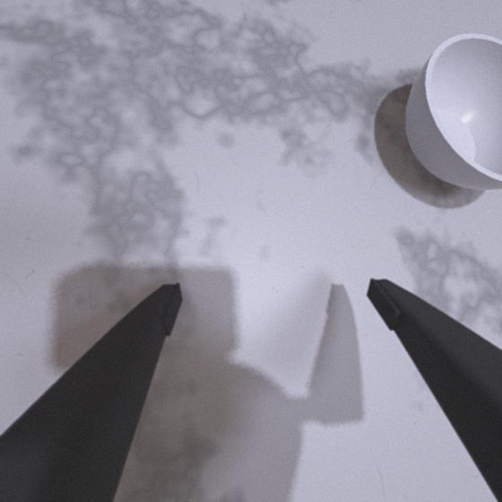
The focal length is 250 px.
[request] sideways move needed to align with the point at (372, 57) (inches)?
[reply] Should be 2.8 in to the right.
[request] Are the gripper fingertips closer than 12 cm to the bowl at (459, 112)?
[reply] no
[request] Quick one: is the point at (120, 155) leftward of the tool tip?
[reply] yes
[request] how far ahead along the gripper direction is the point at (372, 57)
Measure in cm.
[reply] The point at (372, 57): 11.5 cm.
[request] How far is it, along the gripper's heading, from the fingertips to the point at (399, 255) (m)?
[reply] 0.035 m ahead.
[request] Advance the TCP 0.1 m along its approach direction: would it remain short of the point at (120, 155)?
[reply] no
